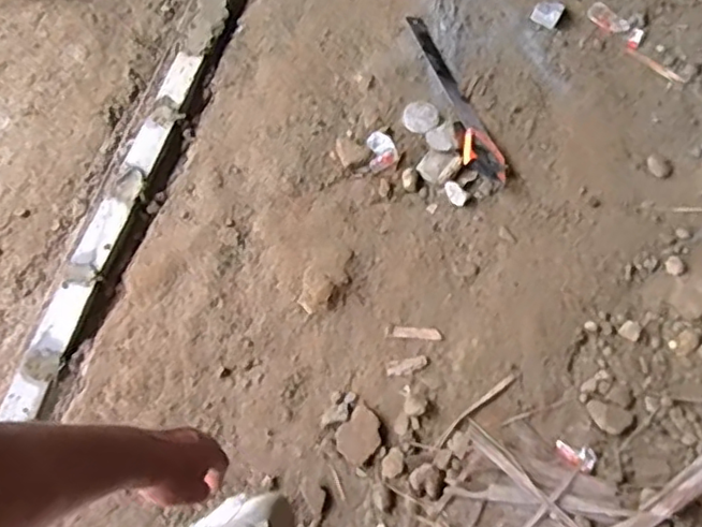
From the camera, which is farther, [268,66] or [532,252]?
[268,66]

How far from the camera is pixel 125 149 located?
166.1cm

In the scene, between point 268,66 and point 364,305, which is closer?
point 364,305

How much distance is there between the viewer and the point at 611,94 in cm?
170.0

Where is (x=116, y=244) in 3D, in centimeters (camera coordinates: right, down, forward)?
(-55.0, -4.8, 154.6)

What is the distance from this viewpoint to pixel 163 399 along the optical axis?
1.42m

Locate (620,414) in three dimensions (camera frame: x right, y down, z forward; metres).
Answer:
(0.582, 0.324, 1.377)

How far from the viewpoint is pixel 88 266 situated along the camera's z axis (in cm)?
151.6

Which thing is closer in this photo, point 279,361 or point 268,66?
point 279,361

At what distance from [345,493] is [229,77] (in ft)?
3.61

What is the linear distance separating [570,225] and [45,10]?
5.147 ft

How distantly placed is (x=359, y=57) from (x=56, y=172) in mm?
841

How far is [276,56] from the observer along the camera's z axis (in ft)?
5.79

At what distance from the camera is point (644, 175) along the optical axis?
5.236 feet

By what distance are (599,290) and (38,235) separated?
4.445 ft

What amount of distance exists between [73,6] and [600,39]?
150.8 centimetres

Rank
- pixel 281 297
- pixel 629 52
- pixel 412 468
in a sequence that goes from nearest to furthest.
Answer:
1. pixel 412 468
2. pixel 281 297
3. pixel 629 52

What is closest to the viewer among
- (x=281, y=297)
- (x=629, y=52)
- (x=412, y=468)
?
(x=412, y=468)

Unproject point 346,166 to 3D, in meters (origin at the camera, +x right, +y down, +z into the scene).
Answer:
(-0.011, -0.247, 1.619)

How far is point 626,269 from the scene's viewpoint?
150.6 cm

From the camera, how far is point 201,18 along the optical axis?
1808 mm

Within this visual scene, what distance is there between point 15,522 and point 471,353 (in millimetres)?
1093

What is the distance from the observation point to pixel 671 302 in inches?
58.19
